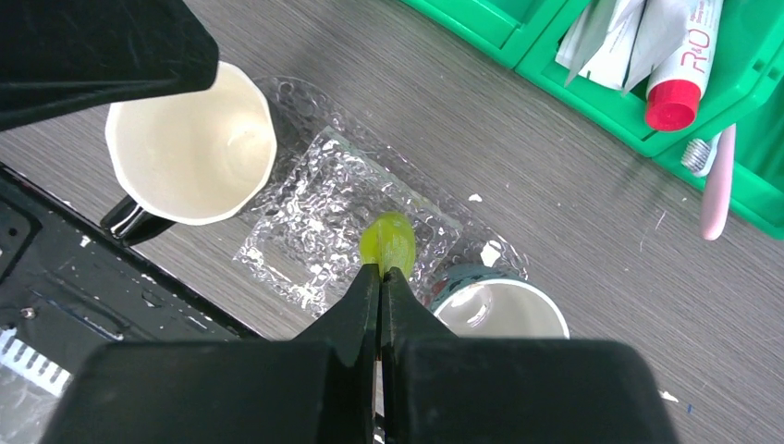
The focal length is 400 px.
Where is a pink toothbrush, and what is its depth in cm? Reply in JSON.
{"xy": [719, 194], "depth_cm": 24.5}
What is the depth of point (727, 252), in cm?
32.7
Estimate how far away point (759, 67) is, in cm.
23.8
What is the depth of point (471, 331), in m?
0.327
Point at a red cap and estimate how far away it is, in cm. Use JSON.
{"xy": [673, 105], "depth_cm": 24.2}
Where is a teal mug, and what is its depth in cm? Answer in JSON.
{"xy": [498, 320], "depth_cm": 32.5}
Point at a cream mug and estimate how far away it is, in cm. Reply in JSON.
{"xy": [191, 139], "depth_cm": 24.8}
